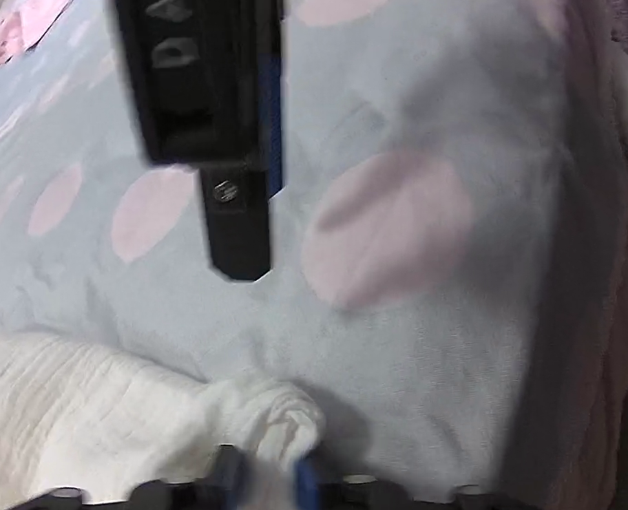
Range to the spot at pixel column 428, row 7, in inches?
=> Looks like 9 inches.
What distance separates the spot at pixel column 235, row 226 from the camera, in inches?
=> Roughly 5 inches from the viewpoint.
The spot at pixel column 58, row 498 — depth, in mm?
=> Estimated at 82 millimetres.
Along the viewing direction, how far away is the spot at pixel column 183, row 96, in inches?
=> Roughly 3 inches.
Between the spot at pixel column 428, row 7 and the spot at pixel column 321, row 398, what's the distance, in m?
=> Roughly 0.19 metres.
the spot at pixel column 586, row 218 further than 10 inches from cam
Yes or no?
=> no
